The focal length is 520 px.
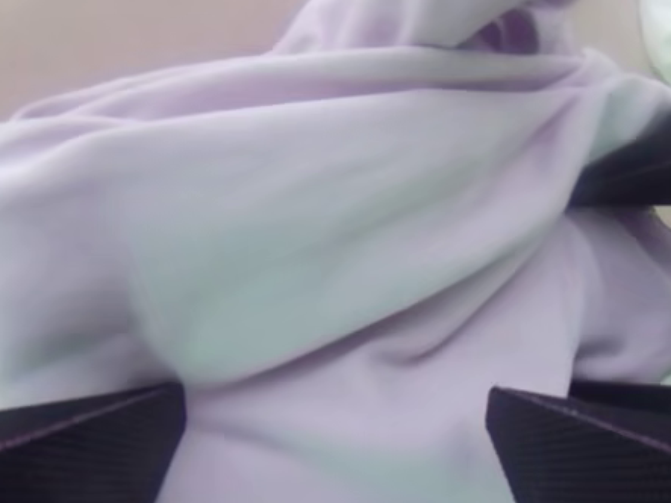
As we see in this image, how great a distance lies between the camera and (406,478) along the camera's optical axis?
0.384ft

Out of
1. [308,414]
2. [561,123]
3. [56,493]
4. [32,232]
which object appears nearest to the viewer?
[56,493]

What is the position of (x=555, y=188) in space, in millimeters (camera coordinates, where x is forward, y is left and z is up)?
(141, -63, 18)

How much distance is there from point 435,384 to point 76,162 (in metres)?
0.096

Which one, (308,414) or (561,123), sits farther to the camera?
(561,123)

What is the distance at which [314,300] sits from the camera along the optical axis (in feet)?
0.371

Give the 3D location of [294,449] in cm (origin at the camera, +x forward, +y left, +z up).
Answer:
(11.3, 0.9, -4.5)

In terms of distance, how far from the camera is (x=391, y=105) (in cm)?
11.5

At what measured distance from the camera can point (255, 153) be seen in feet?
0.334

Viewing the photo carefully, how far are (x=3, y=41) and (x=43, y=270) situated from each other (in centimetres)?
7.5

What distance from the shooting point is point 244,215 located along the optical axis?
4.03 inches

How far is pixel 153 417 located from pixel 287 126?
6.4 centimetres

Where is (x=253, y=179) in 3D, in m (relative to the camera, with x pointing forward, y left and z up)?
(0.102, 0.016, 0.014)

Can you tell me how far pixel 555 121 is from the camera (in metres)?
0.147

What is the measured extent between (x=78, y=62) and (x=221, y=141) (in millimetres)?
64

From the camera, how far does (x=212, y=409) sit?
11.2cm

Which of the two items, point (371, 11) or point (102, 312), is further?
point (371, 11)

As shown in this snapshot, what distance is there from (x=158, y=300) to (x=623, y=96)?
178 millimetres

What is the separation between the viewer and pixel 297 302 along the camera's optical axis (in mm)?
112

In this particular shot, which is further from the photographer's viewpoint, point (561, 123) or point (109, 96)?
point (561, 123)

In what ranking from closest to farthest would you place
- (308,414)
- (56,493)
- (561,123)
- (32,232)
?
1. (56,493)
2. (32,232)
3. (308,414)
4. (561,123)

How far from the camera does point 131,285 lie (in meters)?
0.097
